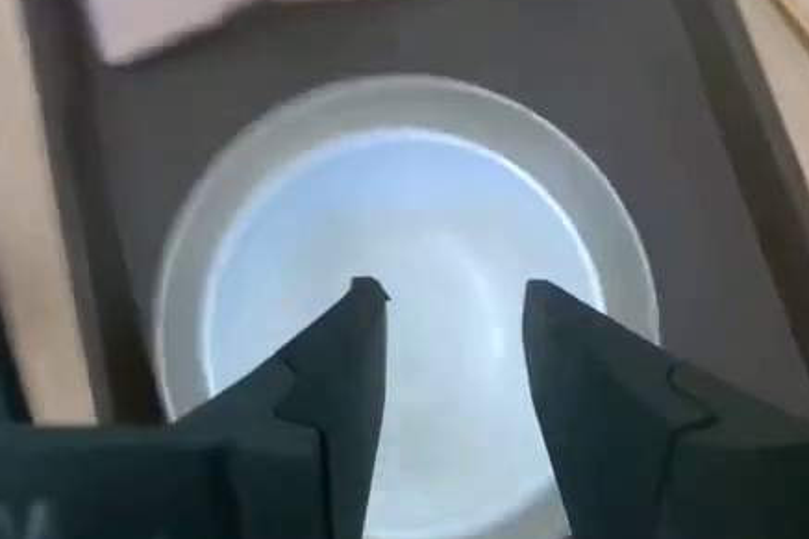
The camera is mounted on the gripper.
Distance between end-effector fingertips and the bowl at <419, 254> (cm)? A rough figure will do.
Looks like 18 centimeters.
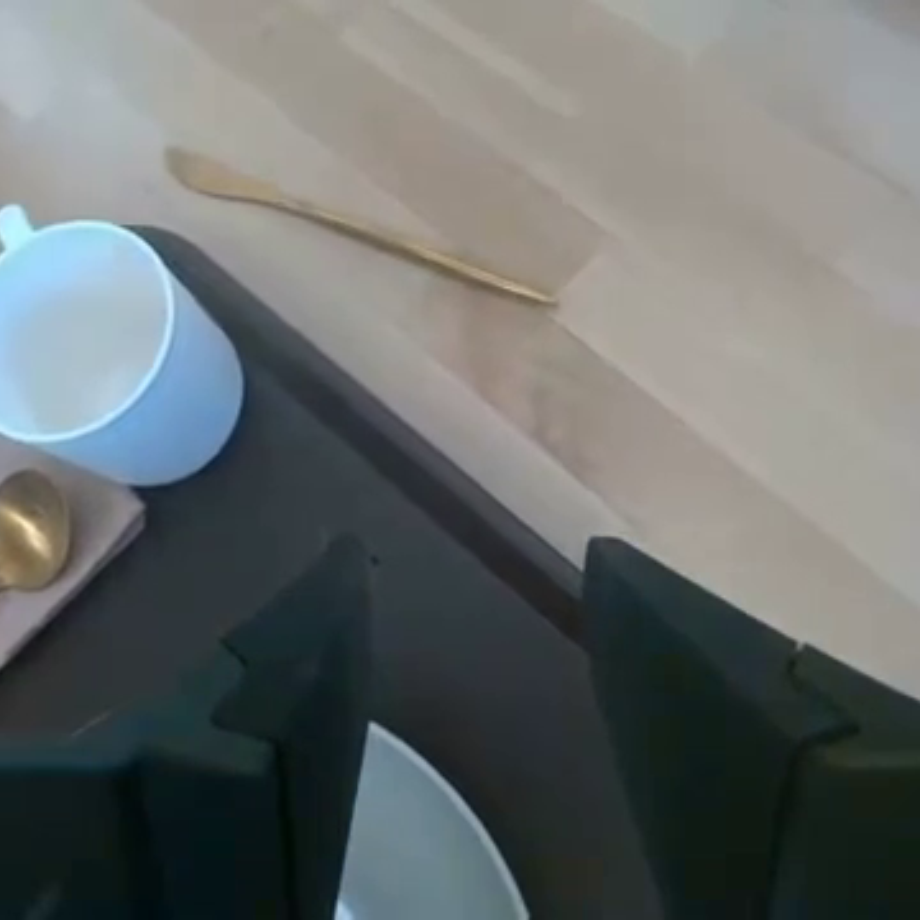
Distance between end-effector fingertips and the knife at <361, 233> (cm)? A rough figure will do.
Looks like 31 centimeters.
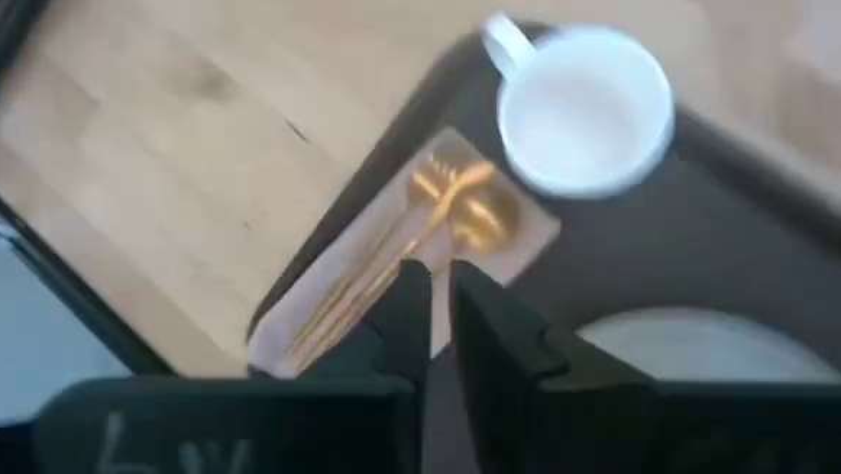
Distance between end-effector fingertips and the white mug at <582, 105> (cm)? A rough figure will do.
Looks like 19 centimeters.
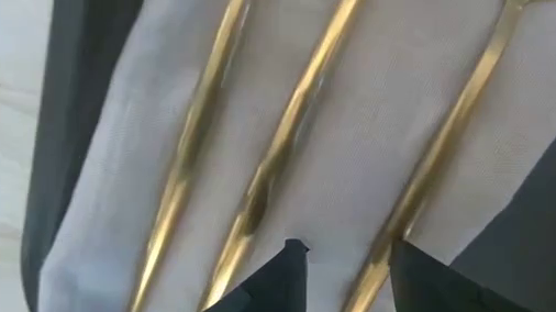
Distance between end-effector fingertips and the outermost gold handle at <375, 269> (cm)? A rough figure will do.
Looks like 1 centimeter.
